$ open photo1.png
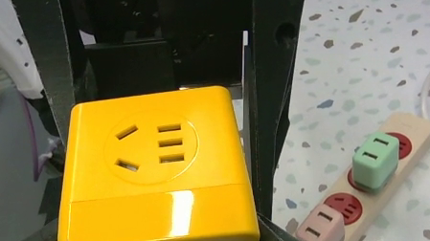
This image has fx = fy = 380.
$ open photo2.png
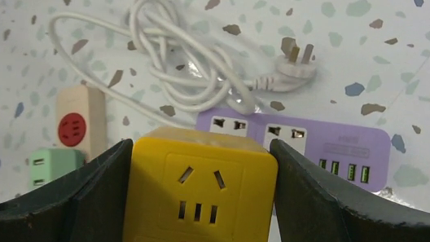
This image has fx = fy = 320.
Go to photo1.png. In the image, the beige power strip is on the right.
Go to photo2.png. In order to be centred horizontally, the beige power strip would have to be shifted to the right.
